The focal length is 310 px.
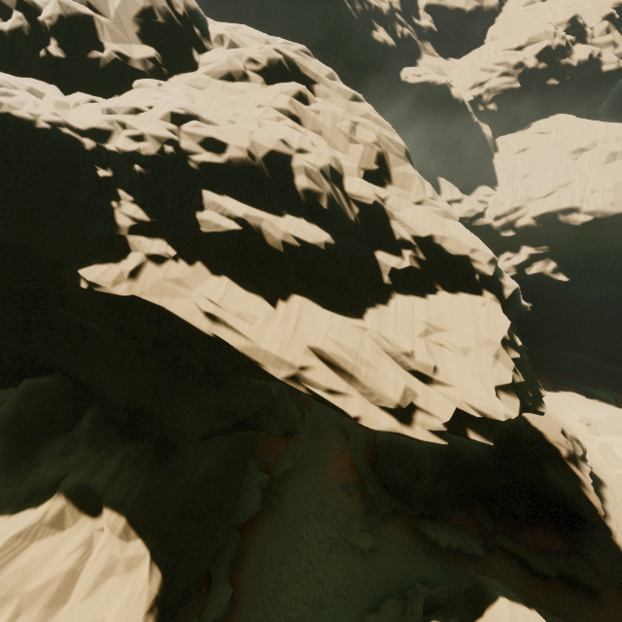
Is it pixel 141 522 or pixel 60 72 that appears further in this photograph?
pixel 60 72

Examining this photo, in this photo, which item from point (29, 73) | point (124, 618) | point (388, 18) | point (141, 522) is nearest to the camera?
point (124, 618)

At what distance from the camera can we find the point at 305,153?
45.9 feet

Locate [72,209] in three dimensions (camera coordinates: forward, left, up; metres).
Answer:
(13.66, 10.48, 4.46)

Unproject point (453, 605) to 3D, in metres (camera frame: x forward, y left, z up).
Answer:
(12.12, -5.55, -11.50)

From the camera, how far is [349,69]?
51.4 m

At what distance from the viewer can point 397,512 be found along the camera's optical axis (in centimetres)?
2253

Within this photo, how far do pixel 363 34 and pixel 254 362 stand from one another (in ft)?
212

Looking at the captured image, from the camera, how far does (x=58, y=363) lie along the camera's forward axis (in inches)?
567

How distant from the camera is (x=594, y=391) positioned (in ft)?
172

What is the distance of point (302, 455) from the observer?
86.3ft

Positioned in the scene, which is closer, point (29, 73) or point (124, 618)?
point (124, 618)

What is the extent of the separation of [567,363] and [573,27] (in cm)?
6127

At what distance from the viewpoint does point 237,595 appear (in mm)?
15758

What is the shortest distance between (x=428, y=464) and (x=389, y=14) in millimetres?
75728

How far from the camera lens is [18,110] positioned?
39.8 feet

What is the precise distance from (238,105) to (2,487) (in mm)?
19080

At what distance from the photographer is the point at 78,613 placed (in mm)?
9977

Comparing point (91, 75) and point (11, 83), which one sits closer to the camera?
point (11, 83)

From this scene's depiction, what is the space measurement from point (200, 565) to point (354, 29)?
70.2m

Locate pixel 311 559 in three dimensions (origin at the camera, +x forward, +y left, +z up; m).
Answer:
(18.67, -0.03, -14.91)

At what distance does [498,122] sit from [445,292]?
196 feet

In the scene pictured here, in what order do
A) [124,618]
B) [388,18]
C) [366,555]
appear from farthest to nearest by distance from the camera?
[388,18] → [366,555] → [124,618]
